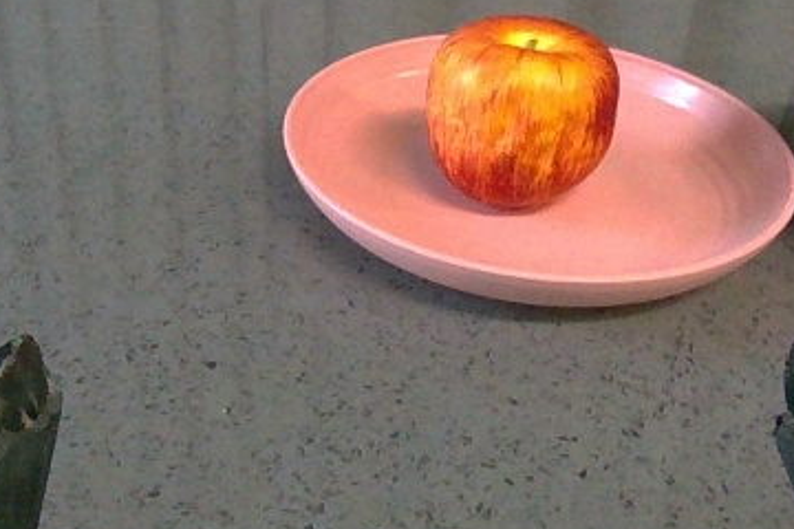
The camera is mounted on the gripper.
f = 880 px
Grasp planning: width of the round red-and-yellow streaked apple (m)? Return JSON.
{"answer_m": 0.066}
